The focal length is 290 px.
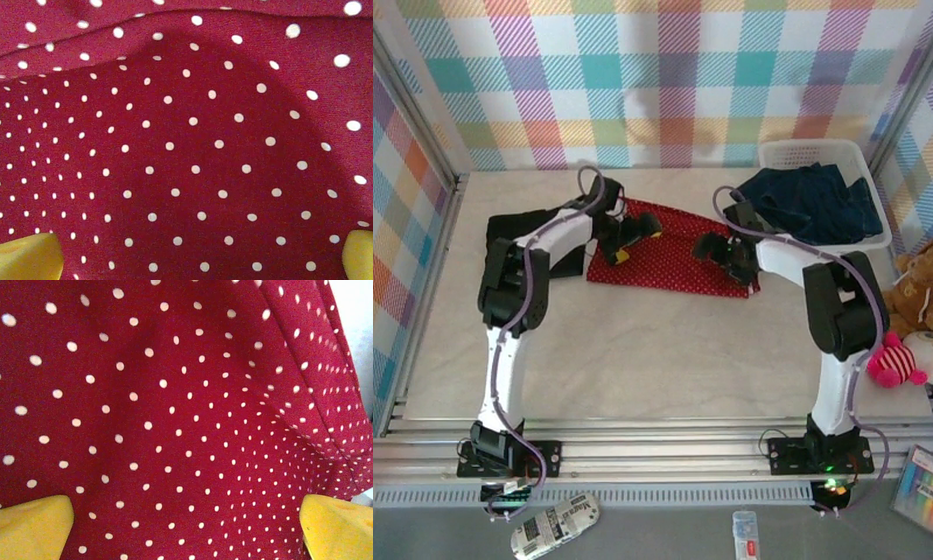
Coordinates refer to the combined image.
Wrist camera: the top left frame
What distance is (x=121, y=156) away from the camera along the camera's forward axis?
0.125 metres

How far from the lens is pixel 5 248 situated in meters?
0.082

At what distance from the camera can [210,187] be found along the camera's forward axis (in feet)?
0.361

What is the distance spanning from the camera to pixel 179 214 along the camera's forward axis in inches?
4.48

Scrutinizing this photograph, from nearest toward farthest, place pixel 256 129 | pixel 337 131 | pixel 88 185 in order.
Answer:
pixel 337 131 < pixel 256 129 < pixel 88 185

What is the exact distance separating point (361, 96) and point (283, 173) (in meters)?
0.036

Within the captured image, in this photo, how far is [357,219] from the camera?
3.45 inches

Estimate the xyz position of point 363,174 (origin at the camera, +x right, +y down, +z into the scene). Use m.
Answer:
(0.053, 0.010, 0.082)

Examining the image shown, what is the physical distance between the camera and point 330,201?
0.301ft

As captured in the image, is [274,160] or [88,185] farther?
[88,185]

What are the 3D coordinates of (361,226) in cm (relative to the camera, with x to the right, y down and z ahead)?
(5.6, 2.8, 8.9)

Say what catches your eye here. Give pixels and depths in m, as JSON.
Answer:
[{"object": "dotted cloth", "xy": [209, 153], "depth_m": 0.110}]

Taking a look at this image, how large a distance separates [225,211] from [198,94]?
46mm

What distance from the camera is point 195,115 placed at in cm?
11.2

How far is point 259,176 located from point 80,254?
0.086 metres

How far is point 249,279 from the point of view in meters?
0.101

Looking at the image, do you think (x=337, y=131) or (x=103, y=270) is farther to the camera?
(x=103, y=270)

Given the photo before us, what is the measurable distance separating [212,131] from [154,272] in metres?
0.061
